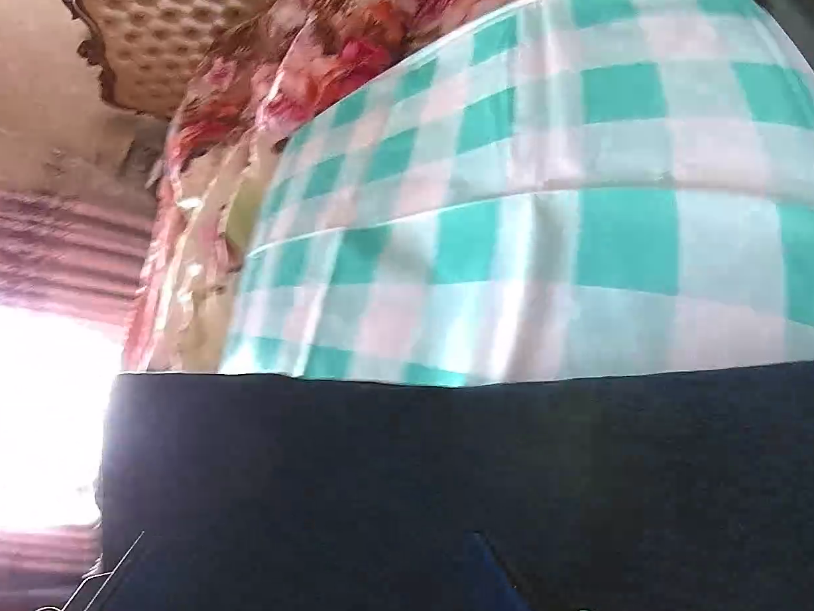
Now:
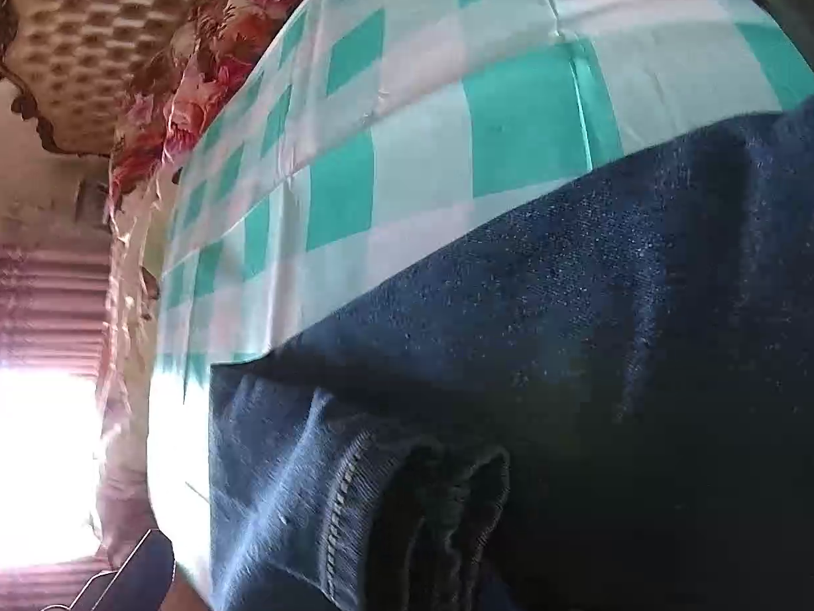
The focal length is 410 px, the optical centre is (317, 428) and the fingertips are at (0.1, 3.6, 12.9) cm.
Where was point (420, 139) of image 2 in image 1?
[736, 235]
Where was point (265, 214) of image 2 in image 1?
[487, 219]
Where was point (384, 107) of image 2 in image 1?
[685, 177]
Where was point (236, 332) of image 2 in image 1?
[416, 339]
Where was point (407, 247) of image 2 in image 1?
[731, 341]
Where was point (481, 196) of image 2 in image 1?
[794, 321]
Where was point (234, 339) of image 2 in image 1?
[412, 347]
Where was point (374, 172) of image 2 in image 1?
[680, 239]
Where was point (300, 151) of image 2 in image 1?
[549, 167]
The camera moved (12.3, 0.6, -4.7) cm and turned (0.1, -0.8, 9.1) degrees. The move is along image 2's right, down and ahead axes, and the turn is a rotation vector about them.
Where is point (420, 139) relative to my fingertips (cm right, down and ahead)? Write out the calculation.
Match in image 1: (736, 235)
Lens distortion: too large to triangulate
Estimated depth ≈ 13.1 cm
Right of the camera ≈ 4.1 cm
Down from the camera ≈ -11.6 cm
Offset = (right, down, depth) − fingertips = (4.1, -11.6, 13.1) − (0.1, 3.6, 12.9) = (4.0, -15.2, 0.2) cm
Would the fingertips close on that exact spot? no
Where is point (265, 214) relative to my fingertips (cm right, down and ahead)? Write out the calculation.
Match in image 1: (487, 219)
Lens distortion: too large to triangulate
Estimated depth ≈ 26.1 cm
Right of the camera ≈ -3.7 cm
Down from the camera ≈ -15.2 cm
Offset = (right, down, depth) − fingertips = (-3.7, -15.2, 26.1) − (0.1, 3.6, 12.9) = (-3.8, -18.8, 13.2) cm
Would the fingertips close on that exact spot? no
